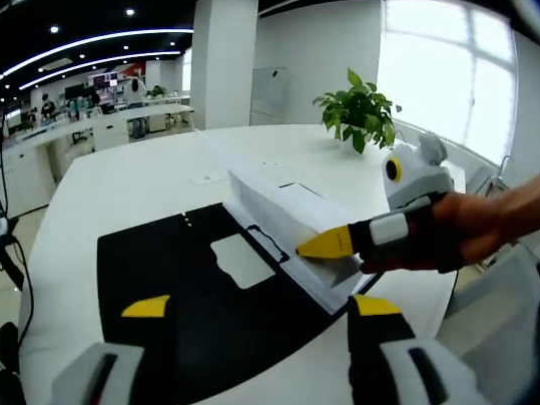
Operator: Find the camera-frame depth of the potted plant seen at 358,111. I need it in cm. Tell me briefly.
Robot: Roughly 79.5 centimetres.
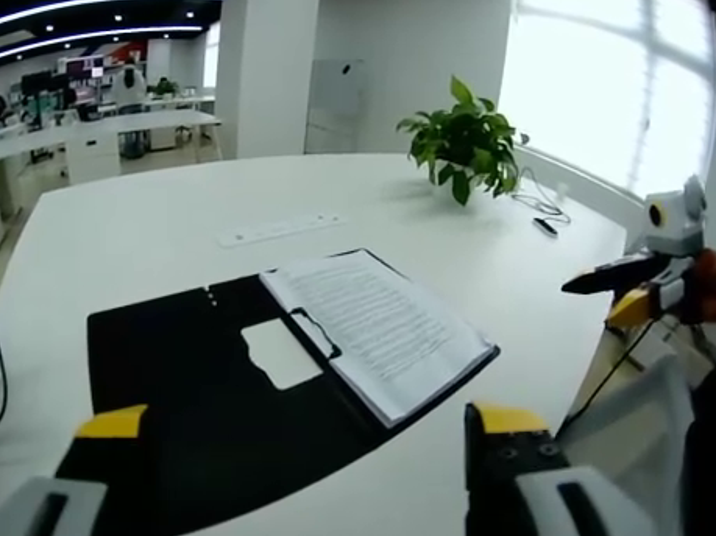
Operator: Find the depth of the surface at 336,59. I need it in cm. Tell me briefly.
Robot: Roughly 307.8 centimetres.
